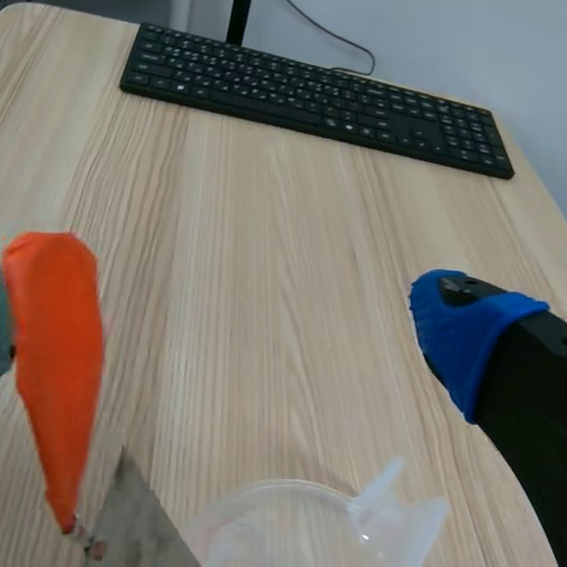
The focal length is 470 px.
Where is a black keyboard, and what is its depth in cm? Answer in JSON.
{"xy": [317, 96], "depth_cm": 49.2}
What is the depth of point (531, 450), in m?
0.08
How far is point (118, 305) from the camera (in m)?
0.29
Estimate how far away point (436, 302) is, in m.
0.10
